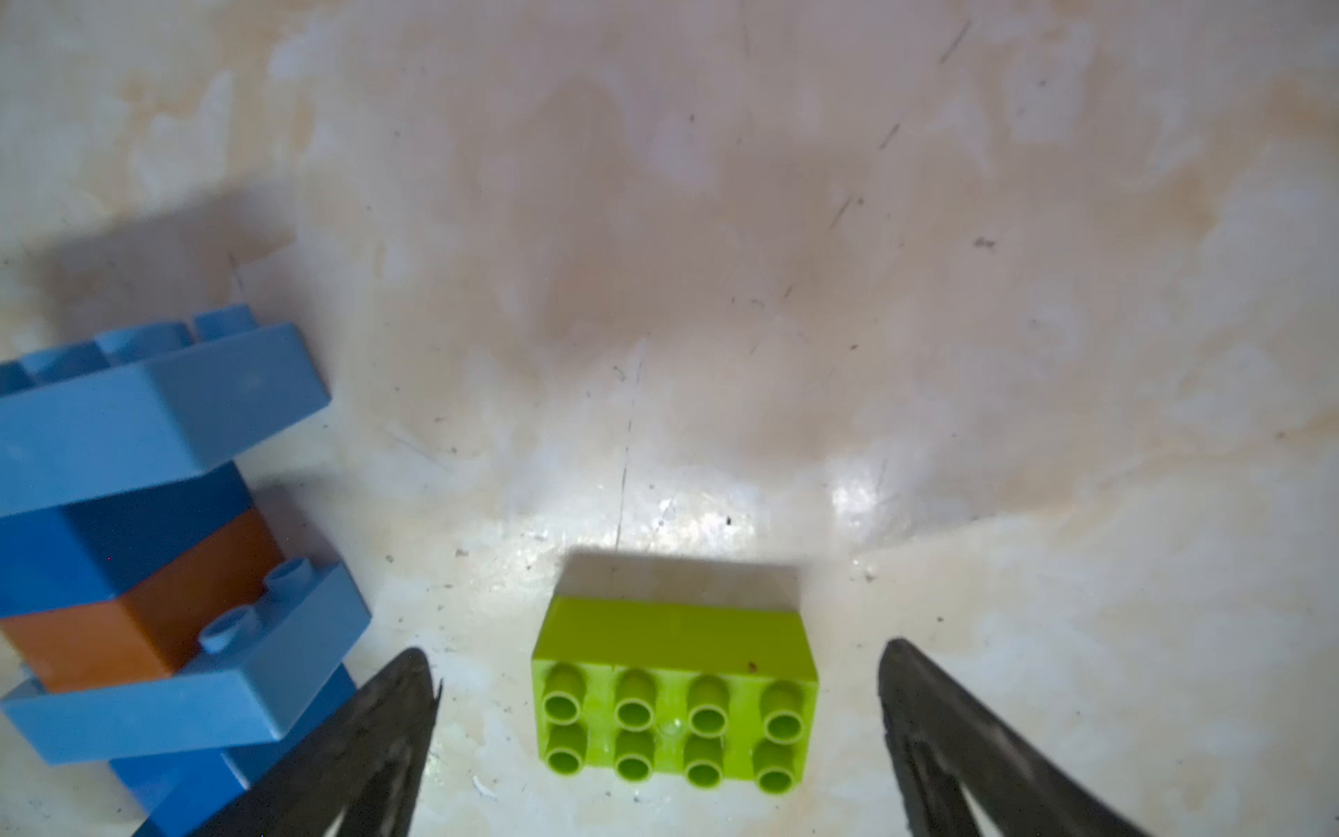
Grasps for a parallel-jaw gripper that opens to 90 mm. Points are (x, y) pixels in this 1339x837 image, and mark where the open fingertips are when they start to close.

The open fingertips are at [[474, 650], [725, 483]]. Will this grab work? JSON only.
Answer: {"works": false, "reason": "slips"}

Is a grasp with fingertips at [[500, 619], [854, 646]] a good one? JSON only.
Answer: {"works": true}

